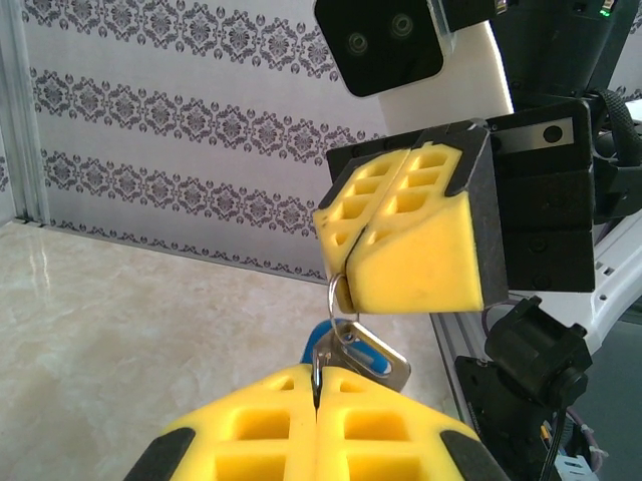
Checking alignment with the key at [361, 353]: does the arm go left or right? Tell me briefly.
To reach the key at [361, 353], the hand has to go right.

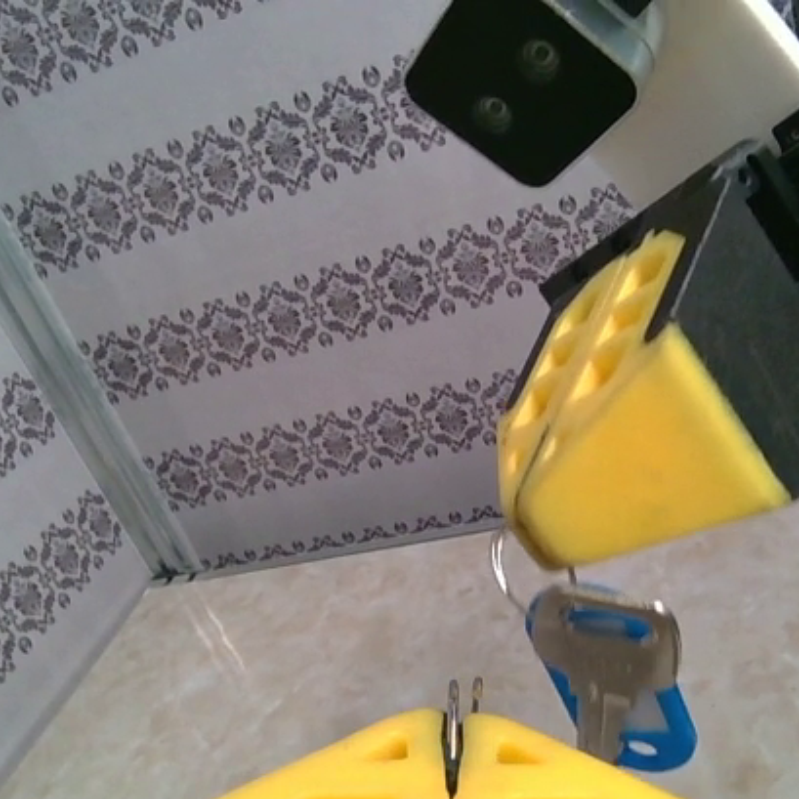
Checking alignment with the key at [616, 688]: does the arm go left or right? Tell me briefly.
To reach the key at [616, 688], the hand has to go right.

